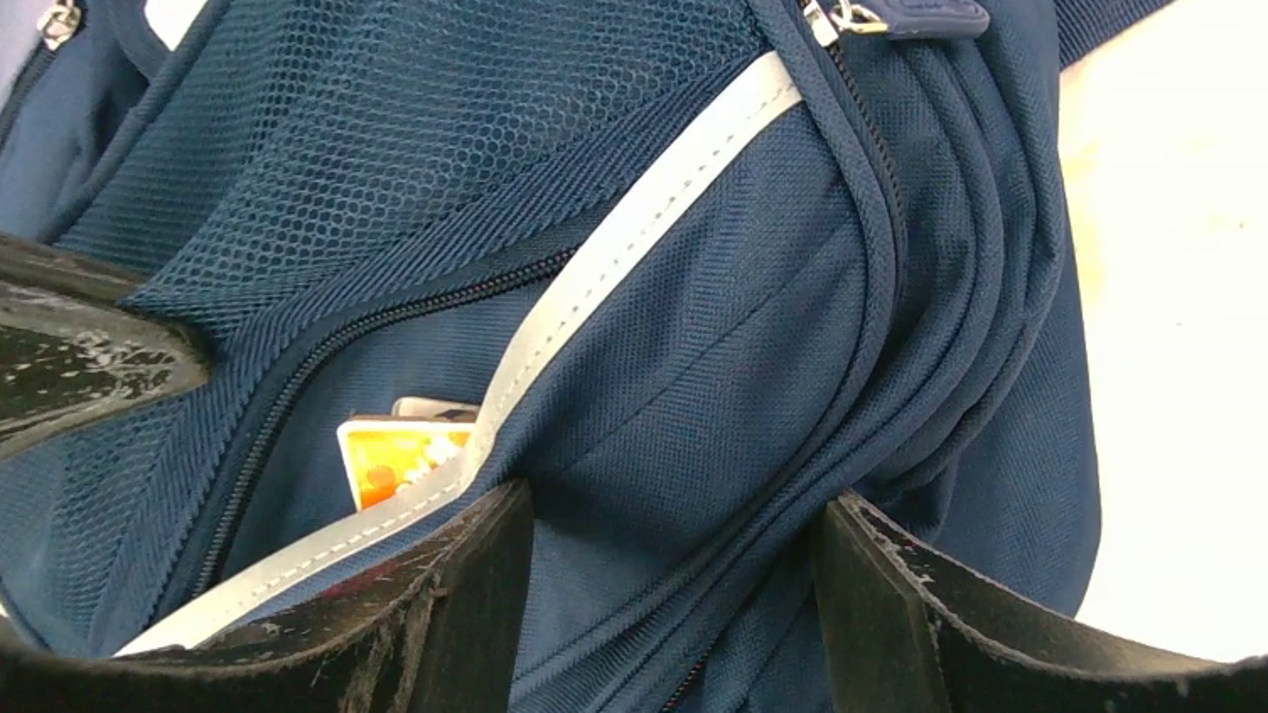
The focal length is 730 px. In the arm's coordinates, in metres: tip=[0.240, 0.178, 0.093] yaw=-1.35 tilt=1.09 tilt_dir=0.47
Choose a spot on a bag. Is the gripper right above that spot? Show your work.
Bag: pixel (658, 218)
Where the gripper would land: (672, 493)
Offset right in the picture ≈ 0.015 m
Offset up in the picture ≈ 0.042 m
Picture right, in the arm's axes = (cos(yaw), sin(yaw)) = (cos(-1.35), sin(-1.35)) = (0.219, -0.976)
Picture up, in the arm's axes = (-sin(yaw), cos(yaw)) = (0.976, 0.219)
Move = offset right × picture right + offset up × picture up = 0.015 × (0.219, -0.976) + 0.042 × (0.976, 0.219) = (0.044, -0.005) m
Goal = tip + move = (0.240, 0.178) + (0.044, -0.005) = (0.284, 0.173) m
Length of the move = √(0.044² + (-0.005)²) = 0.044 m
Lined up (within 0.02 m)? 0.044 ≥ 0.02, so no
